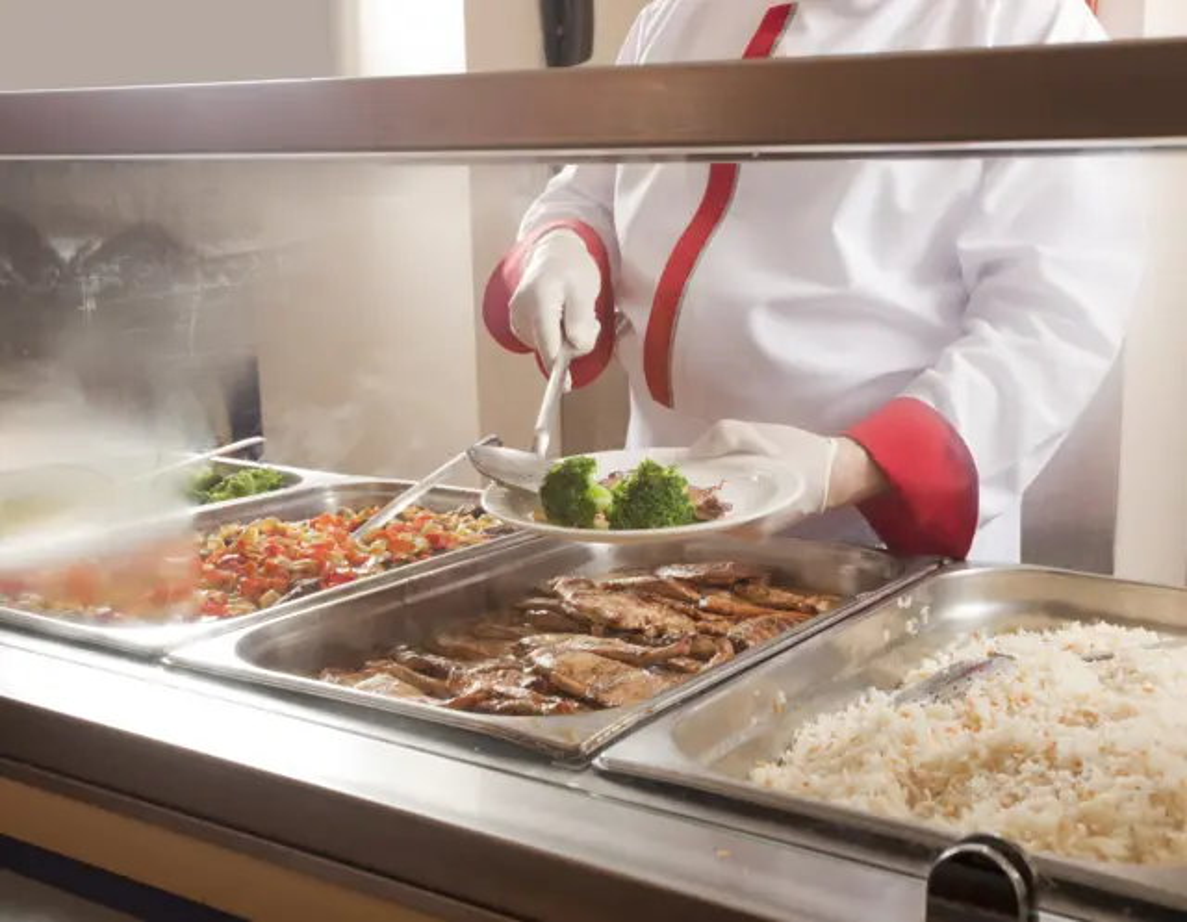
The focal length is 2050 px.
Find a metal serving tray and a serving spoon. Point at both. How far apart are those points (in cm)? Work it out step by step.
Metal serving tray: at (514, 583), depth ≈ 162.9 cm
Serving spoon: at (542, 438), depth ≈ 161.8 cm
Gap across the image ≈ 11.7 cm
Depth gap = 162.9 - 161.8 = 1.1 cm
Total distance = √(gap across the image² + depth gap²) = √(11.7² + 1.1²) = 11.8 cm
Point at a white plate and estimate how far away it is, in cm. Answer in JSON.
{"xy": [731, 472], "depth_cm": 154.1}
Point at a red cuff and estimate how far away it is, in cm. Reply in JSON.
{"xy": [510, 282], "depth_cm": 176.2}
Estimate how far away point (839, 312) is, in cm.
175.0
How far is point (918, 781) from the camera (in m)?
1.229
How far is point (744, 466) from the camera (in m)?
1.539
